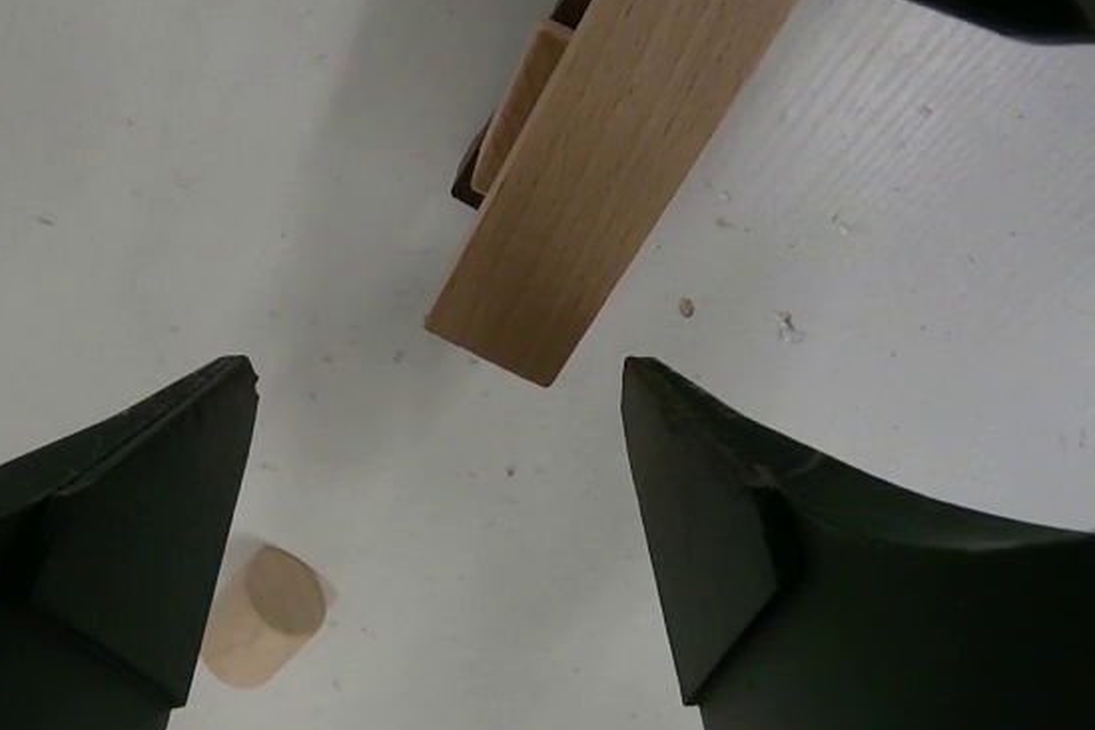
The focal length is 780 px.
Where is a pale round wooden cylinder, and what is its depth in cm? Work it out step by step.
Location: (268, 611)
Endpoints: (227, 586), (294, 653)
Span in pixels = √((294 − 227)² + (653 − 586)²) = 95 px
Actual span ≈ 2.8 cm
Distance from the camera = focal length × actual span / span in pixels = 780 × 2.8 / 95 = 23.0 cm
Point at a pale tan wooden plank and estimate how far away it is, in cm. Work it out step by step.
Location: (685, 16)
Endpoints: (539, 103), (674, 188)
Span in pixels = √((674 − 539)² + (188 − 103)²) = 160 px
Actual span ≈ 2.4 cm
Distance from the camera = focal length × actual span / span in pixels = 780 × 2.4 / 160 = 11.7 cm
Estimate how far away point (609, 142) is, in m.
0.116
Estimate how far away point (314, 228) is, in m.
0.204
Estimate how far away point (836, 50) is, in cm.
17.7
